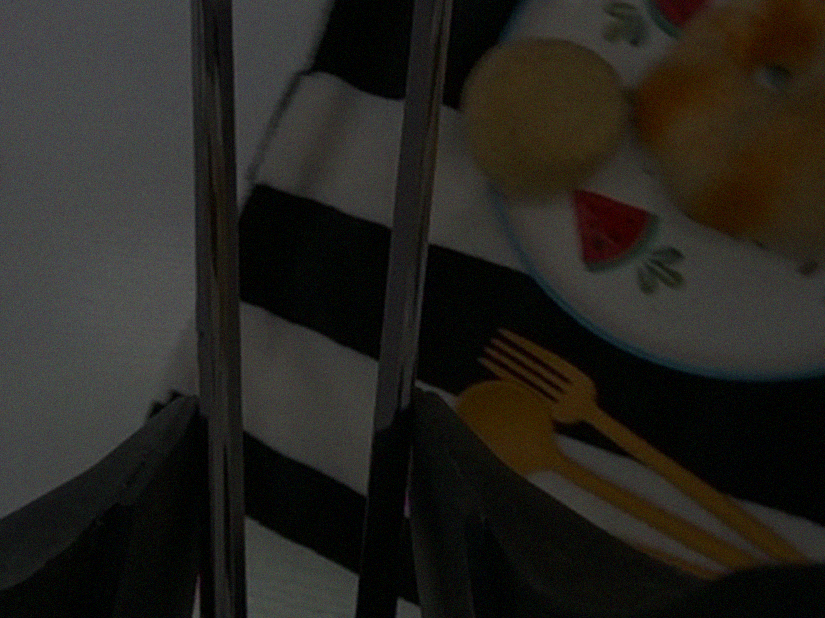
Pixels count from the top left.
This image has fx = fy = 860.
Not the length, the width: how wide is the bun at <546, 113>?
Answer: approximately 6.4 cm
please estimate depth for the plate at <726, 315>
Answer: approximately 34.2 cm
